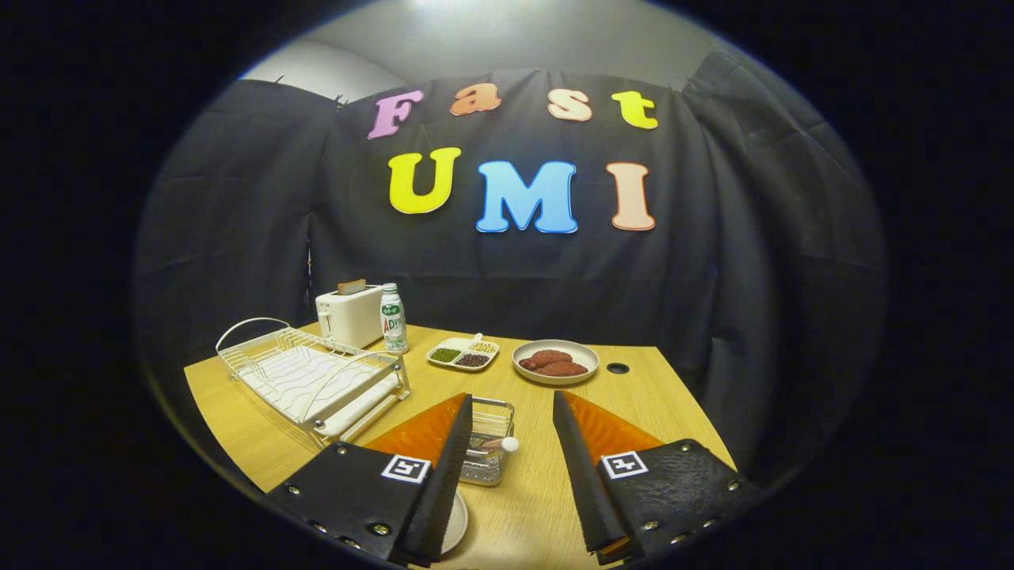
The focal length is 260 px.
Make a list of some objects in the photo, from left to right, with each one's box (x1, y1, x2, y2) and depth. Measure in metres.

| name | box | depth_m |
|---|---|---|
| white toaster | [316, 285, 383, 348] | 0.562 |
| white bottle | [381, 283, 408, 353] | 0.584 |
| yellow letter U | [388, 147, 461, 214] | 0.876 |
| white divided tray | [426, 334, 499, 371] | 0.656 |
| blue letter M | [476, 161, 578, 234] | 0.827 |
| white plate | [513, 340, 600, 386] | 0.603 |

